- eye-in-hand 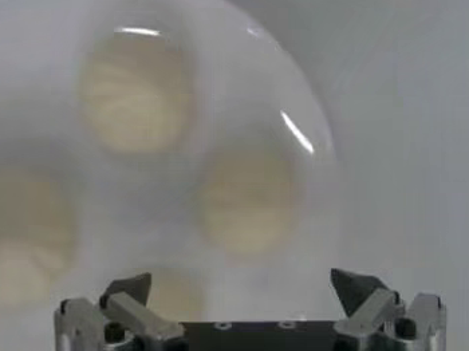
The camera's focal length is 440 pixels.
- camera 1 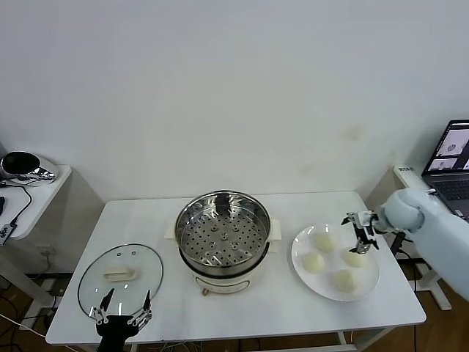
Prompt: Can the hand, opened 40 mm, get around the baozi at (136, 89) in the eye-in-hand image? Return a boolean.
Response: false

